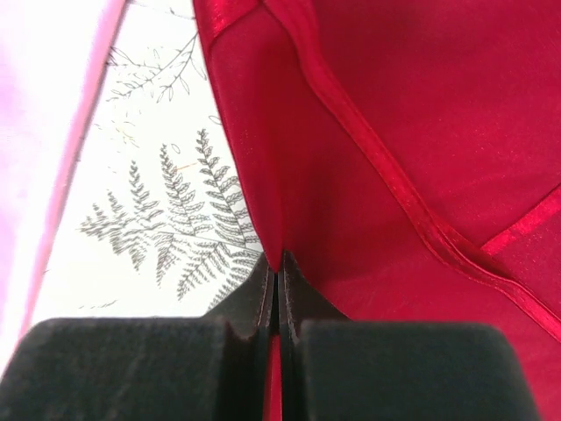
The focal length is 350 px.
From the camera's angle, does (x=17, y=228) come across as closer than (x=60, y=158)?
No

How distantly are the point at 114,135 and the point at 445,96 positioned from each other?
13.7cm

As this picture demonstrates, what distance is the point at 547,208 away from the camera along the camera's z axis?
0.135 metres

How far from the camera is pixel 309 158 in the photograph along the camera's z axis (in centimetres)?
14.0

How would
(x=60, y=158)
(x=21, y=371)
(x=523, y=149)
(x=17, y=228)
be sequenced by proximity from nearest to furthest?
(x=21, y=371)
(x=523, y=149)
(x=60, y=158)
(x=17, y=228)

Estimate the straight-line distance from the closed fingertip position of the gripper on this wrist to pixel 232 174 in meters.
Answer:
0.041

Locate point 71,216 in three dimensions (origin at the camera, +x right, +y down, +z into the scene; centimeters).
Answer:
(-10.6, 0.1, 17.3)

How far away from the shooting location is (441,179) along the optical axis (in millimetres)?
137

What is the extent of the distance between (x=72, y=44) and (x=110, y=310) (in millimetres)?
136

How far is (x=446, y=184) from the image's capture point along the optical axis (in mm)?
137

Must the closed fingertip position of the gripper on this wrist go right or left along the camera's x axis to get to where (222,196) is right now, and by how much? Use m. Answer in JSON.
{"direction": "left", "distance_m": 0.025}

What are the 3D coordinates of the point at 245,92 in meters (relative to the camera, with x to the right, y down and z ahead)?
(-0.013, -0.046, 0.131)

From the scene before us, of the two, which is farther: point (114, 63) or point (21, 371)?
point (114, 63)

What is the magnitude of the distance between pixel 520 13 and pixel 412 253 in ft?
0.306

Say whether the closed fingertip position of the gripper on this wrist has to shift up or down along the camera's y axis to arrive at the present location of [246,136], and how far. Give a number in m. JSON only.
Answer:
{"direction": "up", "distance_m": 0.050}

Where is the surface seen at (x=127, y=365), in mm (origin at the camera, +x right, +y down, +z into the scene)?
(-14, 14, 31)

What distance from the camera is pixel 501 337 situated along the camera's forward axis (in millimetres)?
34

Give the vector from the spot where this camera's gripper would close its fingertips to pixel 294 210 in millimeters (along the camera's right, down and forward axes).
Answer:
(7, -21, 1)

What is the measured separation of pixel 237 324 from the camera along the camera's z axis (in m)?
0.072

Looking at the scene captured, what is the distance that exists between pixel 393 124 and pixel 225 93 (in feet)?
0.215

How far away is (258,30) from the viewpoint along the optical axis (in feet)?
0.402

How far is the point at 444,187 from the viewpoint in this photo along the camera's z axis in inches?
5.42

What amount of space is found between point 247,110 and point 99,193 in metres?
0.086

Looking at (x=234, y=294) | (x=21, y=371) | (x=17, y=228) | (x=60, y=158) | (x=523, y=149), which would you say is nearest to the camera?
(x=21, y=371)

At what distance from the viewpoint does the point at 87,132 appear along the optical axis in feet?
0.503

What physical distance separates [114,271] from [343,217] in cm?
12.4

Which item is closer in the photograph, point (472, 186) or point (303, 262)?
point (472, 186)
